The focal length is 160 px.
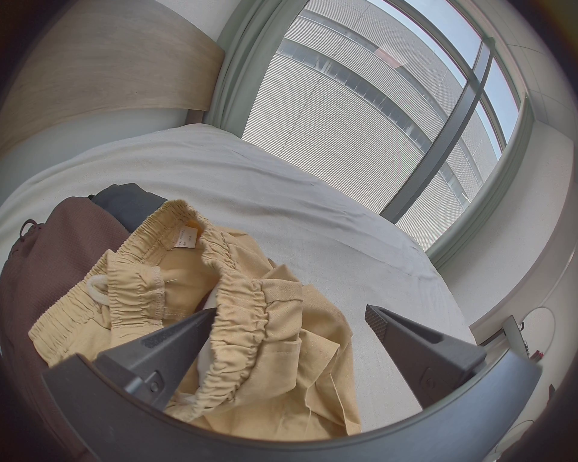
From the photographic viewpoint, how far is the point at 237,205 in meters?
0.333

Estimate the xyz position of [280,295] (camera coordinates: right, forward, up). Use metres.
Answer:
(-0.005, 0.096, -0.041)

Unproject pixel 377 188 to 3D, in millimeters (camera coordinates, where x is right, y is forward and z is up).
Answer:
(750, 1187, 360)

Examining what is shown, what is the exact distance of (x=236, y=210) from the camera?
320 millimetres

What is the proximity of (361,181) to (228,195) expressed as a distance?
3.729ft

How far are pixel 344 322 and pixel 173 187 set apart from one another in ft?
1.213

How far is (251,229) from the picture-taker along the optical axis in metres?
0.301

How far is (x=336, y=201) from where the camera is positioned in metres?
0.737

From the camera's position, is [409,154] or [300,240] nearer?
[300,240]

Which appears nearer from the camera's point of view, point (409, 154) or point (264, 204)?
point (264, 204)

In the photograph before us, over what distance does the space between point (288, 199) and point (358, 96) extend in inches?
38.55

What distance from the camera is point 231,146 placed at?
2.155 feet

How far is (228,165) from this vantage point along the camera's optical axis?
18.41 inches

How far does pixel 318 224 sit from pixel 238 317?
0.399 m

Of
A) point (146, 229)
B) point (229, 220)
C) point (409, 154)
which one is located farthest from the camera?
point (409, 154)

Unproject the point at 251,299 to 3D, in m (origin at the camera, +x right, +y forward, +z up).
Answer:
(-0.021, 0.081, -0.038)

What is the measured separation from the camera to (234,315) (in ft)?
0.225

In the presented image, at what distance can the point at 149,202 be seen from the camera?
164 millimetres

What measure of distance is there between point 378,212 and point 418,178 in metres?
0.473

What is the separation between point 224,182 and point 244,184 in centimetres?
5.9

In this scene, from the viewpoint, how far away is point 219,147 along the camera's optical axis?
56.6cm

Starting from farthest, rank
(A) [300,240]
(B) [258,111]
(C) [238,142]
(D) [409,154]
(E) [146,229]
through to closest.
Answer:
(D) [409,154] > (B) [258,111] > (C) [238,142] > (A) [300,240] > (E) [146,229]

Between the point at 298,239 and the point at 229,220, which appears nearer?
the point at 229,220
